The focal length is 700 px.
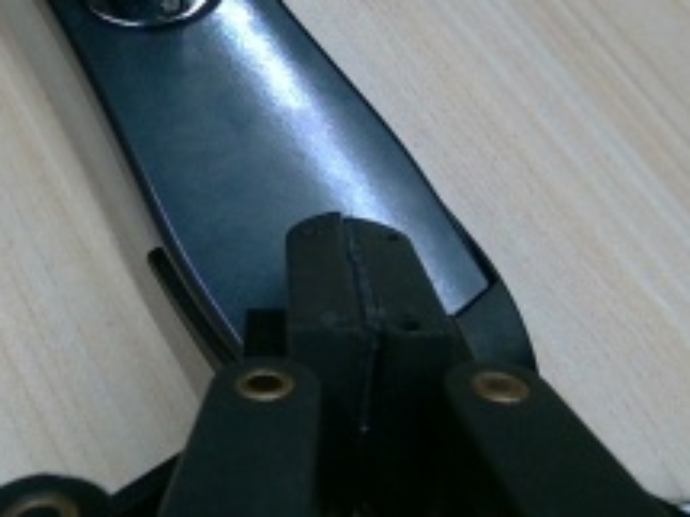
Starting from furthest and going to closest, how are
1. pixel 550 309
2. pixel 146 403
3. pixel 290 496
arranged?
pixel 550 309, pixel 146 403, pixel 290 496

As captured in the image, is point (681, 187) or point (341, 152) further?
point (681, 187)

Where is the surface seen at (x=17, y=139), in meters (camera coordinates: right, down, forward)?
(-0.064, -0.023, 0.129)

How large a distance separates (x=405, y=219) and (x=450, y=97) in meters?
0.042

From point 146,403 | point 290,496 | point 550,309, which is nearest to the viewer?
point 290,496

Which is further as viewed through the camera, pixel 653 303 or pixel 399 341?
pixel 653 303

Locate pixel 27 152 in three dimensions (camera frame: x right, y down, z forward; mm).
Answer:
(-61, -20, 129)

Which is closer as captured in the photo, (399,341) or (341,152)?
(399,341)

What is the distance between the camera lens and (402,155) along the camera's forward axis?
0.422ft

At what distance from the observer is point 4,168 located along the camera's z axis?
0.127m

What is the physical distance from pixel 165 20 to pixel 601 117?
0.317ft

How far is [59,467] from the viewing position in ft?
0.368

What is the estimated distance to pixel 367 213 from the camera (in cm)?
12.3

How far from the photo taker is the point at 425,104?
15.1 cm

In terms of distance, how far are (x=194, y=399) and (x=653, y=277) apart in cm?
9.5

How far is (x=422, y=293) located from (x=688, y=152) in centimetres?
10.6

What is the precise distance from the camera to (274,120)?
4.89 inches

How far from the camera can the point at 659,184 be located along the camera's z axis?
0.512 feet

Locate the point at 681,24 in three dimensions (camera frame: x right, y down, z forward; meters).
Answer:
(0.081, -0.057, 0.174)

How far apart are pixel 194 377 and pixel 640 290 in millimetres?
90

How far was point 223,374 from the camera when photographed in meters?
0.071

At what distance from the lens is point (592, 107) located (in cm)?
16.0
